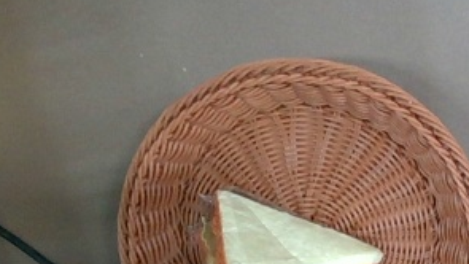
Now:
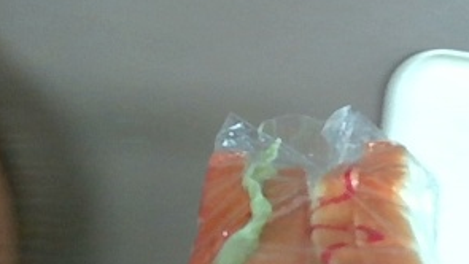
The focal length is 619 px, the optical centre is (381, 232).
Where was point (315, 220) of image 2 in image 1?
out of view
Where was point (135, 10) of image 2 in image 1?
out of view
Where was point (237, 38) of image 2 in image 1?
out of view
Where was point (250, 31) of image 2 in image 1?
out of view
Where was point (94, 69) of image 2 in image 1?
out of view
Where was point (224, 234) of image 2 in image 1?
out of view
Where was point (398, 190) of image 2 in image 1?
out of view
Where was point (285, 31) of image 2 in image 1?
out of view
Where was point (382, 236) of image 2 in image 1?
out of view
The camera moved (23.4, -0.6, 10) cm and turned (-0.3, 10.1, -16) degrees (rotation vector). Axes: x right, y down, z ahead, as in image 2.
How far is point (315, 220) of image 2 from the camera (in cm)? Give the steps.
Same point in image 1: out of view, so can't triangulate
Depth ≈ 11.1 cm
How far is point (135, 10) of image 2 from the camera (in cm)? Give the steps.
Same point in image 1: out of view, so can't triangulate
Depth ≈ 39.7 cm
